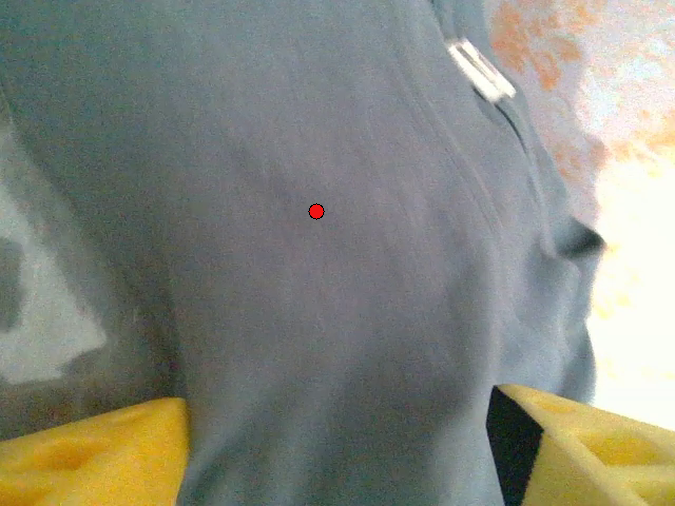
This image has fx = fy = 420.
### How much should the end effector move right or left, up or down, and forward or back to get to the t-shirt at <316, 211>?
5 millimetres left, 38 millimetres up and 23 millimetres forward

